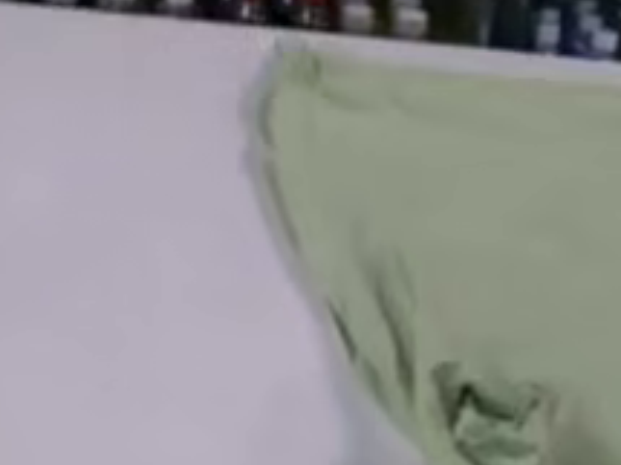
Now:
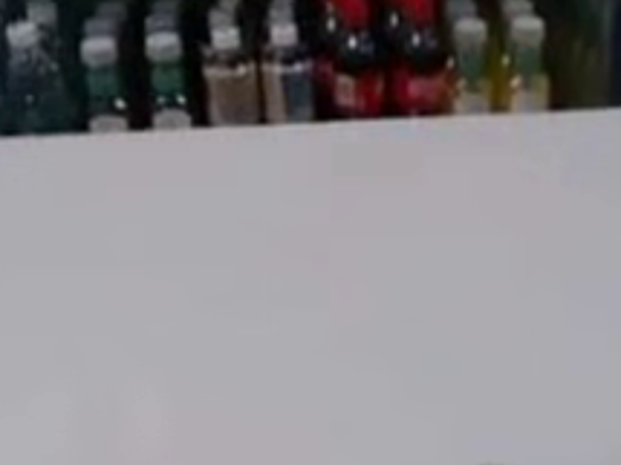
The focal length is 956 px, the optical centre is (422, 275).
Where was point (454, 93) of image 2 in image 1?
hidden
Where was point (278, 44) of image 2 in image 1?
[174, 2]
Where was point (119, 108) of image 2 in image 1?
hidden
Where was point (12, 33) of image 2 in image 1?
out of view
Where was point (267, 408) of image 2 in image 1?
[133, 207]
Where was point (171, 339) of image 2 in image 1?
[56, 153]
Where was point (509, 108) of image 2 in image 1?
hidden
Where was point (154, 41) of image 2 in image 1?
out of view
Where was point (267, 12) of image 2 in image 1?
out of view
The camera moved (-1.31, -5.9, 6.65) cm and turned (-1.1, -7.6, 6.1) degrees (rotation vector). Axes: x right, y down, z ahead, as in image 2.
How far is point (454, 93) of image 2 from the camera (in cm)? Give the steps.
Match in image 1: hidden, so can't triangulate
Estimated depth: about 117.1 cm
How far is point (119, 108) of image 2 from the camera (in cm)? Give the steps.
Match in image 1: hidden, so can't triangulate
Estimated depth: about 113.2 cm
